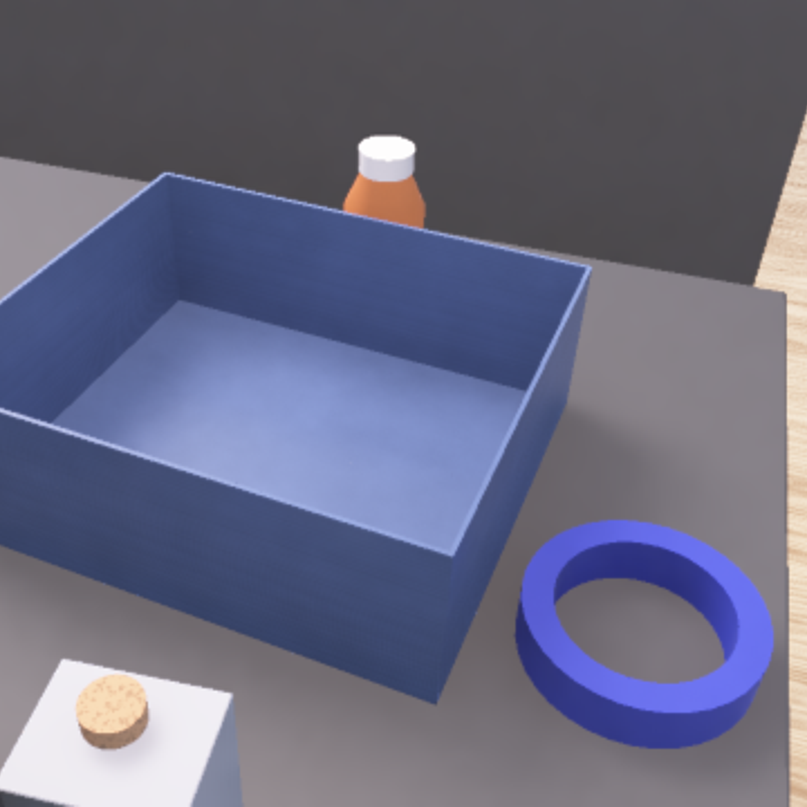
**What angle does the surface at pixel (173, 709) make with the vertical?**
Roughly 90°

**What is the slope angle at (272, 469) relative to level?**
Roughly 0°

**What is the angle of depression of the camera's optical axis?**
Roughly 39°

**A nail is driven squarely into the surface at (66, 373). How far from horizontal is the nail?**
Roughly 0°

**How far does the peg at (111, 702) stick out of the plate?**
Roughly 9mm

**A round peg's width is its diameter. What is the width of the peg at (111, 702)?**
Roughly 22mm

